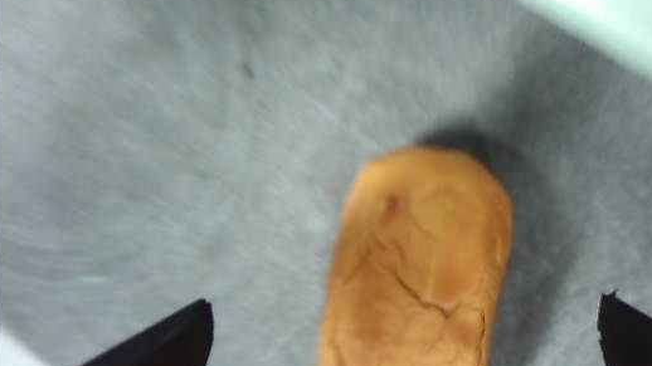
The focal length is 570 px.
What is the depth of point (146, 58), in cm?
19.8
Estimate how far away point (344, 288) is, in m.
0.143
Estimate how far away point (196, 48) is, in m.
0.193
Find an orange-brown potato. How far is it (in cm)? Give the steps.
Pixel: (422, 250)
Endpoints: (326, 299), (491, 331)
Size in pixels = √((491 − 326)² + (331 − 299)²) = 168 px
True size ≈ 4.2 cm
Distance from the camera = focal length × true size ÷ size in pixels = 570 × 4.2 ÷ 168 = 14.2 cm
